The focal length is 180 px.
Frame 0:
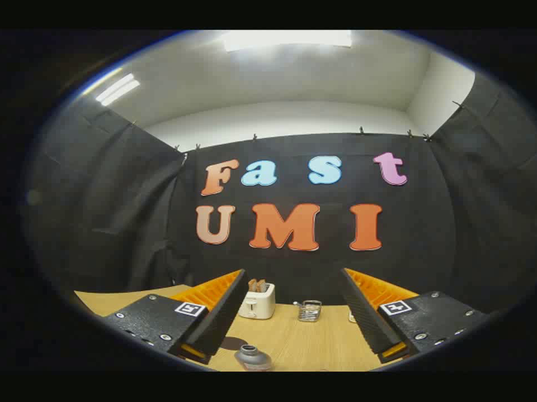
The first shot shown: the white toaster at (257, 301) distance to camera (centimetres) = 61.9
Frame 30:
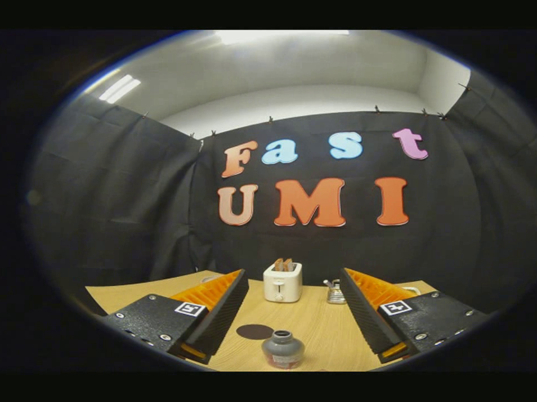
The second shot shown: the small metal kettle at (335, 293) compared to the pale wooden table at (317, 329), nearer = pale wooden table
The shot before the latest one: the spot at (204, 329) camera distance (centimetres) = 6.3
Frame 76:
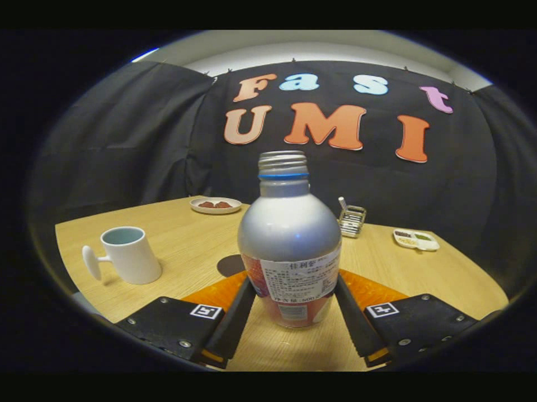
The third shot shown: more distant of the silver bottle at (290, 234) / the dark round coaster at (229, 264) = dark round coaster
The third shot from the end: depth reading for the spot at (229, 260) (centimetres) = 102.1
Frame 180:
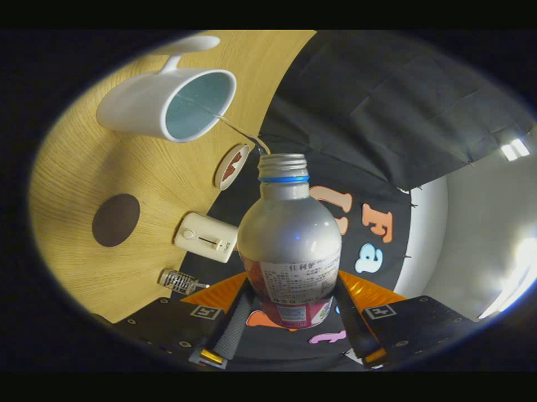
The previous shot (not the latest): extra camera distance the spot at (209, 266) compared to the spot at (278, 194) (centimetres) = 21.2
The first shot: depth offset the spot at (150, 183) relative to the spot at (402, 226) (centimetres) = 31.1
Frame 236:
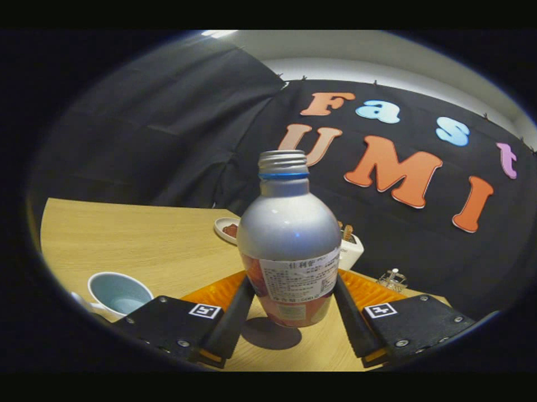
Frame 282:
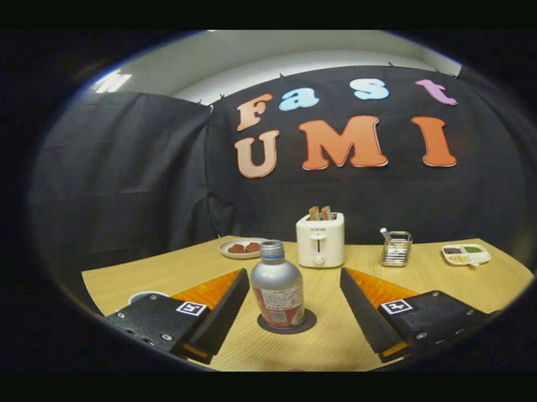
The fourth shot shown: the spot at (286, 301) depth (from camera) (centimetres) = 10.1
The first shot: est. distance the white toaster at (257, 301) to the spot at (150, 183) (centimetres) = 110.5
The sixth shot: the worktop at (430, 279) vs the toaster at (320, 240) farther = toaster
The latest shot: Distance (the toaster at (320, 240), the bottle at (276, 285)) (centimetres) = 30.7
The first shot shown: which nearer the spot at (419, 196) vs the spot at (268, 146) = spot at (419, 196)
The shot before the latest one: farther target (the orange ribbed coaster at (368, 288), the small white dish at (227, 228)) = small white dish
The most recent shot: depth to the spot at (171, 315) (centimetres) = 6.4
